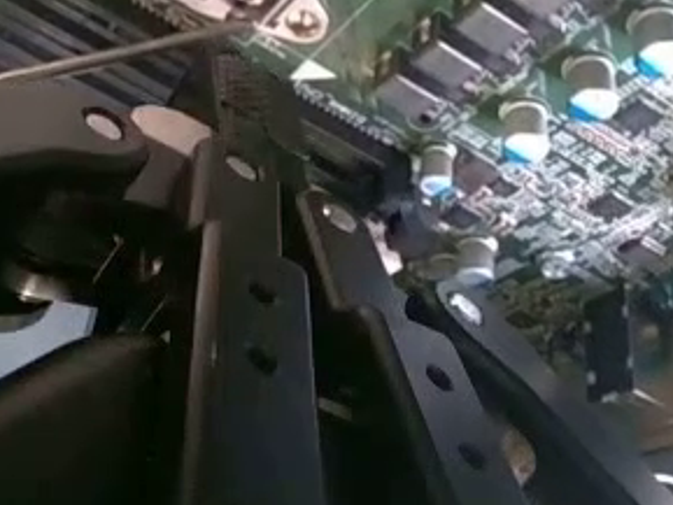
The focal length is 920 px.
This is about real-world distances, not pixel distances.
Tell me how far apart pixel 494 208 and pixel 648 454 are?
0.063 meters

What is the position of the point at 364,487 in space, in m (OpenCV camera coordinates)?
(0.002, 0.021, 0.087)

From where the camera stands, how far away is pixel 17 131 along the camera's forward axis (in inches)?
3.80

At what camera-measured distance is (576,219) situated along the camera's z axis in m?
0.196

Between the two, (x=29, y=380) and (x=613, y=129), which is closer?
(x=29, y=380)

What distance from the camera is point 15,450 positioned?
69mm

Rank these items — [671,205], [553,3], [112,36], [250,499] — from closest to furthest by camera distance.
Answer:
[250,499]
[553,3]
[112,36]
[671,205]

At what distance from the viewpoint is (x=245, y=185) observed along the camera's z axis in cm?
11.3

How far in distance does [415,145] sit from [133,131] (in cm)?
8.1

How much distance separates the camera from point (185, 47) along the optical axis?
0.165 meters

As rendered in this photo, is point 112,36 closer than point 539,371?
No

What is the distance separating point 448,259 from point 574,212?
0.029 meters

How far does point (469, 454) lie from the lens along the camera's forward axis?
0.286ft

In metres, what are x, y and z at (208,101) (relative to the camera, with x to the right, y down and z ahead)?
(-0.019, -0.023, 0.136)

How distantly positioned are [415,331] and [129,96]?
0.319 feet

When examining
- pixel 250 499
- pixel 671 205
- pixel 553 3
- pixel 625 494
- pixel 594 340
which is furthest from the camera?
pixel 594 340

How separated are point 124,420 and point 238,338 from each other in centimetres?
1.3

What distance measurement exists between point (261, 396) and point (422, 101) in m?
0.094

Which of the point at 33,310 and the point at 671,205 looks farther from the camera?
the point at 671,205

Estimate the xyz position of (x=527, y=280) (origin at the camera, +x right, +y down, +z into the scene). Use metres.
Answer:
(0.042, 0.006, 0.217)

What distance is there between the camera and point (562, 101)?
16.9cm

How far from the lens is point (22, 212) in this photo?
0.100m

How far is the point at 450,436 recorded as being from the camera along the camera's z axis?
0.088 m
